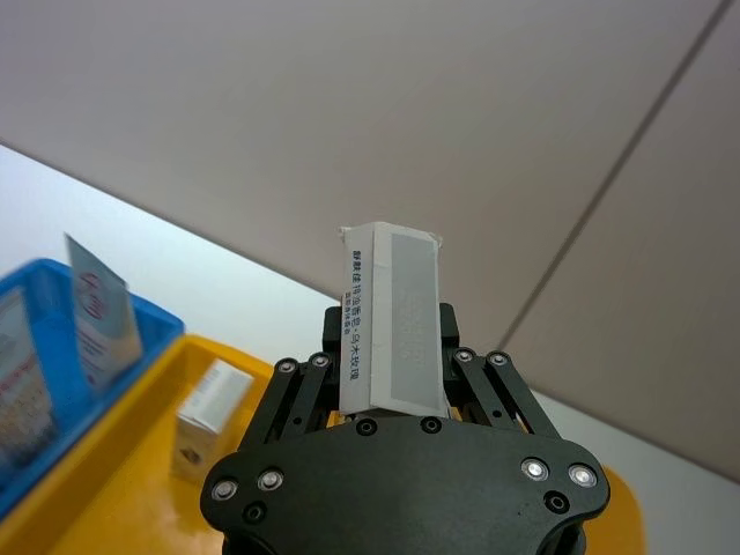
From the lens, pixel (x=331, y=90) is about 0.476m away.
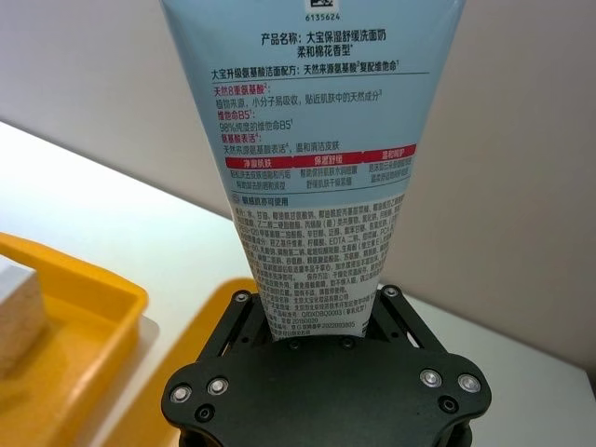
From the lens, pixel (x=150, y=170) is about 0.538m away.
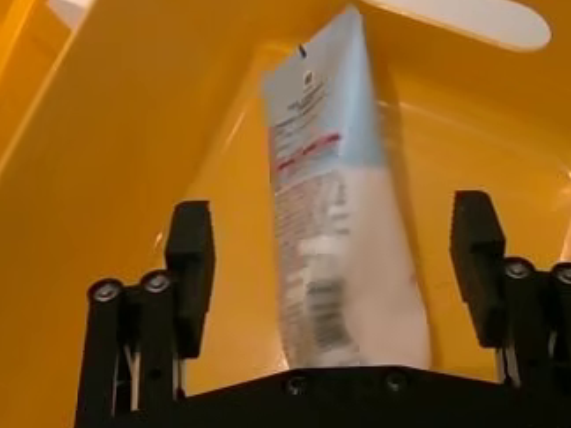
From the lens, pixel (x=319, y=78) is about 0.276m away.
